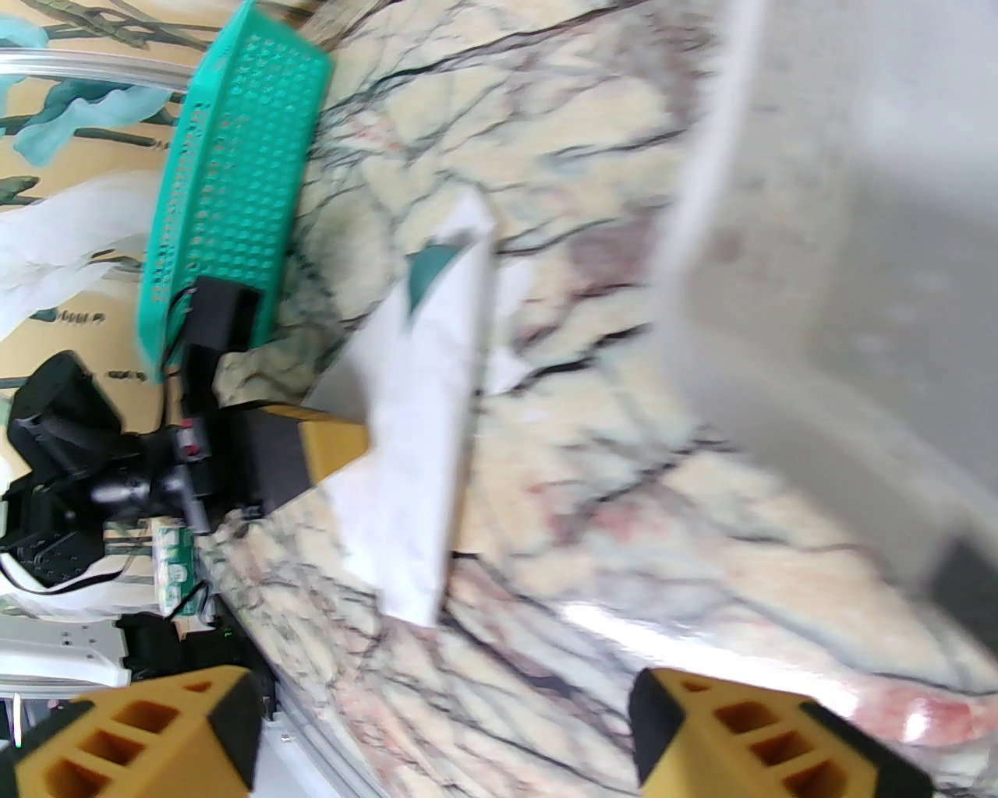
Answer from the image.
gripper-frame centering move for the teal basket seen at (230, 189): Left: 17.7 cm / up: 6.9 cm.
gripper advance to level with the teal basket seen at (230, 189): 34.3 cm.
